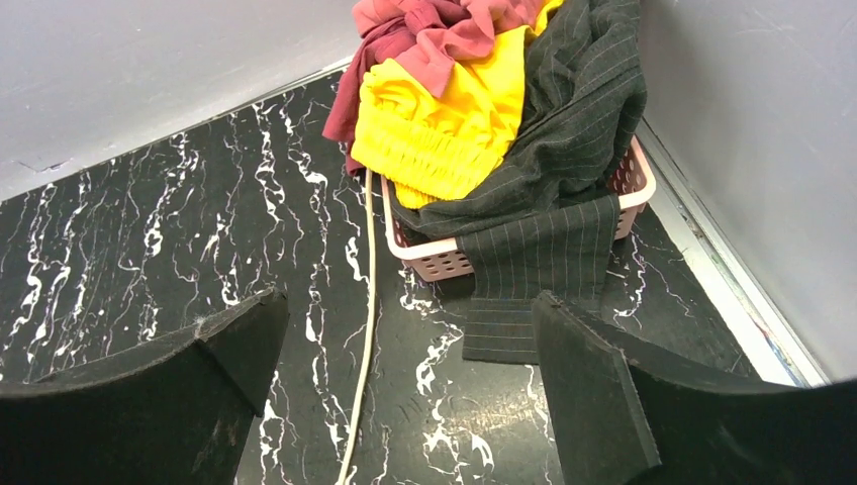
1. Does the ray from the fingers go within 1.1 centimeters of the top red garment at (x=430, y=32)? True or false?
False
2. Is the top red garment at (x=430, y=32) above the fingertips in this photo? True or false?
True.
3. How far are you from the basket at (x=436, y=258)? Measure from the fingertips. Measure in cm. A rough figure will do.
22 centimeters in a straight line.
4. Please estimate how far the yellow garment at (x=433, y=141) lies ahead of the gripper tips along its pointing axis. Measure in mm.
About 190 millimeters along the axis.
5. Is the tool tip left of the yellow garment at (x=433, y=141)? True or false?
True
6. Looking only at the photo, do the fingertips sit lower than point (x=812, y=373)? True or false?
False.
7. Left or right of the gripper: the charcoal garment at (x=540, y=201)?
Right, that's it.
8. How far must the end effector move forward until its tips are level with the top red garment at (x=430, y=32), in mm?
Approx. 254 millimeters.
